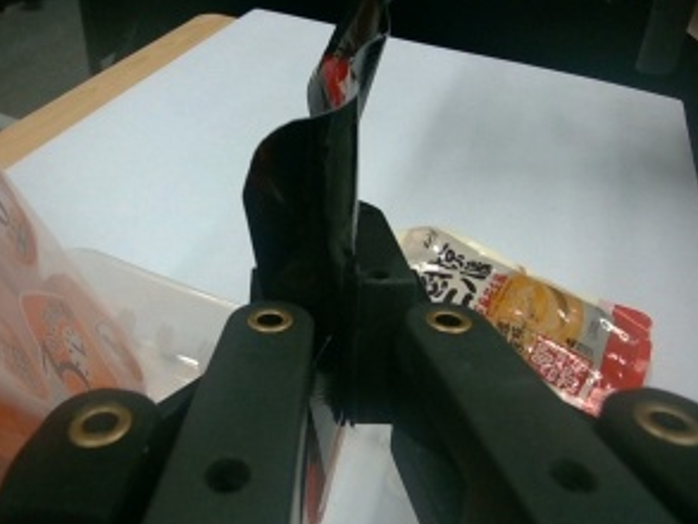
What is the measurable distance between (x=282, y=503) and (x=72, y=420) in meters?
0.027

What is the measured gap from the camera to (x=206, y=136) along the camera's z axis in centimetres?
43.5

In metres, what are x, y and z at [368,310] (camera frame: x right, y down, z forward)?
(0.003, 0.008, 0.086)

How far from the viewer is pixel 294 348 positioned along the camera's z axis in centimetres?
7.2

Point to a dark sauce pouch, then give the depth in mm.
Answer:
[313,194], 84 mm

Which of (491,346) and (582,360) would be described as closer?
(491,346)

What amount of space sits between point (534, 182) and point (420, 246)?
151mm

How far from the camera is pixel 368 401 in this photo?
90 mm

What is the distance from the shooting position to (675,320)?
0.348 meters

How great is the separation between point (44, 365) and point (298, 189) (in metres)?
0.109

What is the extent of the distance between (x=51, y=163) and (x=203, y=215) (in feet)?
0.460

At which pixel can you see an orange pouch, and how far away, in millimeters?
[520,315], 311 millimeters

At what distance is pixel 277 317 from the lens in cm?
8.1

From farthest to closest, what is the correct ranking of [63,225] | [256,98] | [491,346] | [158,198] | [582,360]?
1. [256,98]
2. [158,198]
3. [63,225]
4. [582,360]
5. [491,346]

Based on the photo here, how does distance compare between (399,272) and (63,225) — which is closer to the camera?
(399,272)

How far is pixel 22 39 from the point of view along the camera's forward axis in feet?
6.521

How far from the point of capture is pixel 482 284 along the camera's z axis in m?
0.327

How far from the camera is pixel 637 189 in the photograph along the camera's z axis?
1.490 feet

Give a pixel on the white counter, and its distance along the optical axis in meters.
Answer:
[503,148], 0.476 meters

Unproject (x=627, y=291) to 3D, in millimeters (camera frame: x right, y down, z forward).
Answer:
(183, 20, 362)
